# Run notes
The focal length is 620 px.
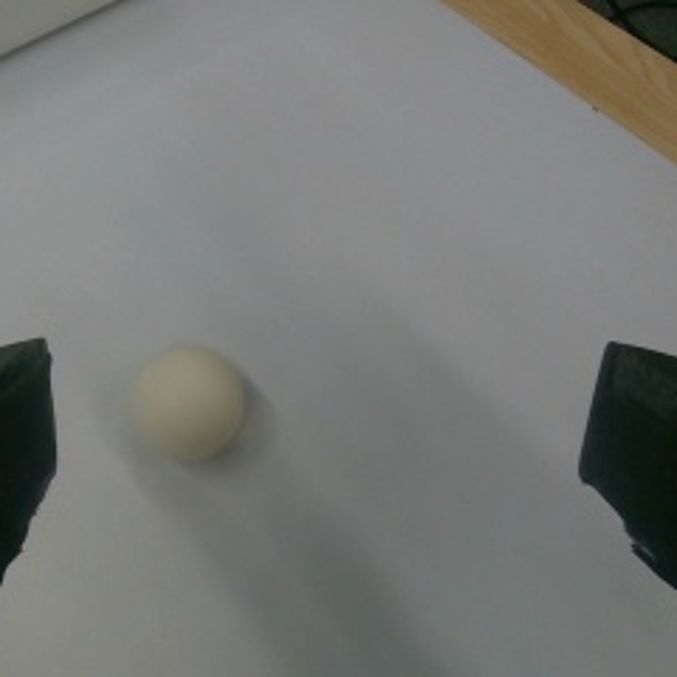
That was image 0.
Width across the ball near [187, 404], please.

4.0 centimetres.

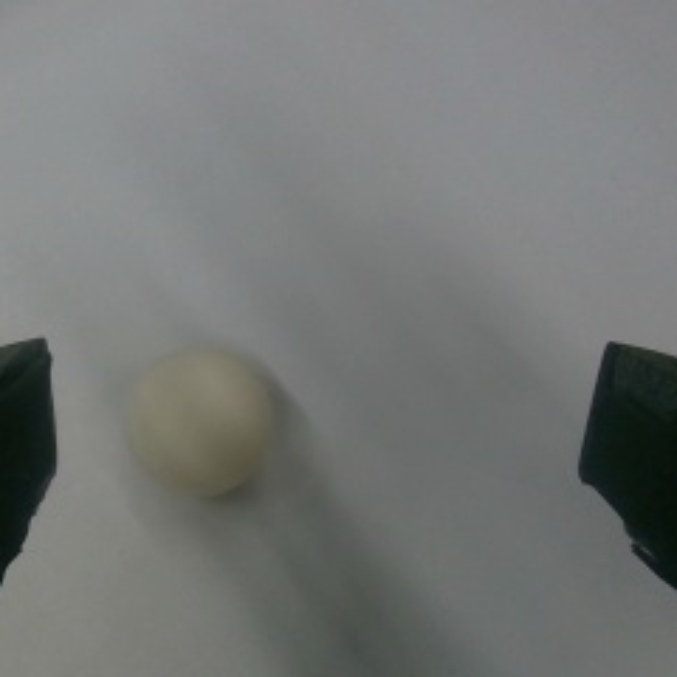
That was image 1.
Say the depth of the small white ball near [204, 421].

15.1 centimetres.

